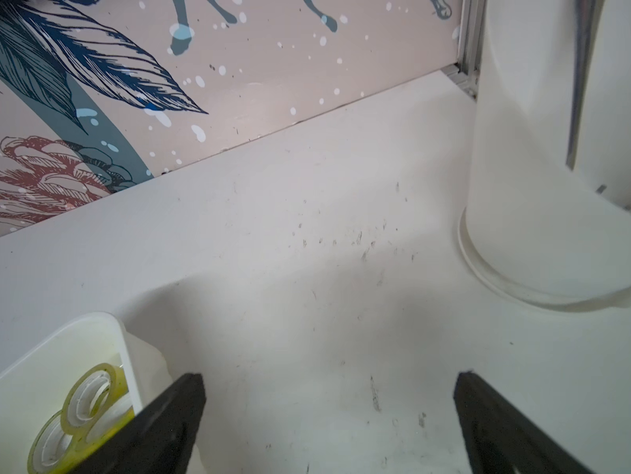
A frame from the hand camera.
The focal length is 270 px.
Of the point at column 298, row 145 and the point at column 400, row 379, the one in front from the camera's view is the point at column 400, row 379.
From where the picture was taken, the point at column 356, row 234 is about 0.277 metres away.
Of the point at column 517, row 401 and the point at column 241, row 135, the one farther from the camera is the point at column 241, row 135.
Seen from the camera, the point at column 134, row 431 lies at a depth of 0.069 metres.
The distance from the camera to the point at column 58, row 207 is 0.516 metres.
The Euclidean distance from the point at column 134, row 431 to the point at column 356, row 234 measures 0.231 metres.
